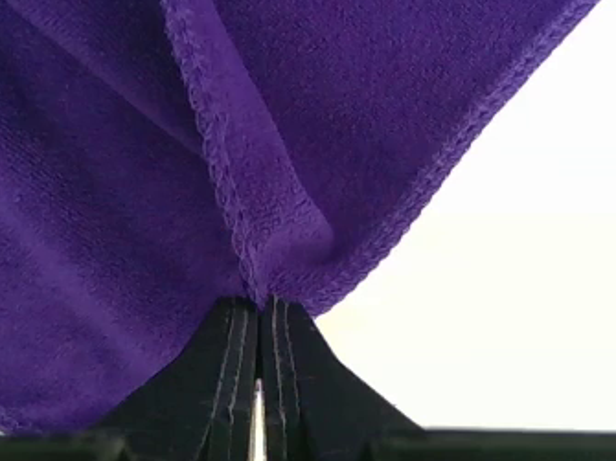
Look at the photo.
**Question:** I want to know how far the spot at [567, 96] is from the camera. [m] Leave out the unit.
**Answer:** 0.210

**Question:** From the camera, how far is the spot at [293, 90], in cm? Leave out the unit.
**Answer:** 17.7

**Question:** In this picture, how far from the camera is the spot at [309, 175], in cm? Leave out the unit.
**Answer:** 18.5

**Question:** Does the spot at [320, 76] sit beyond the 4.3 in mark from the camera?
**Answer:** yes

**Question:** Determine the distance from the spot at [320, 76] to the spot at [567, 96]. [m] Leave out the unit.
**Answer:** 0.078

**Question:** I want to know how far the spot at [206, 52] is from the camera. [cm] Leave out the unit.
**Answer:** 14.9

